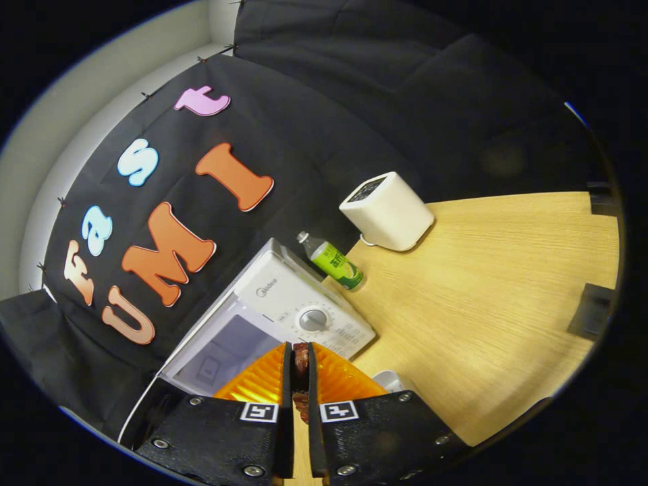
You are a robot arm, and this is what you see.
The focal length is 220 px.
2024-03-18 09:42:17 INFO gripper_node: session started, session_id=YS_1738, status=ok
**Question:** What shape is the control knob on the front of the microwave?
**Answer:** Round

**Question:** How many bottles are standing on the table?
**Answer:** Just one

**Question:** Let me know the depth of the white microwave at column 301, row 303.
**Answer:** 272 mm, roughly.

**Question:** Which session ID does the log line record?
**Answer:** The session ID in the log line is YS_1738.

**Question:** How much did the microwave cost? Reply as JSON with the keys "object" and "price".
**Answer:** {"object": "microwave", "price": "can't tell from the photo"}

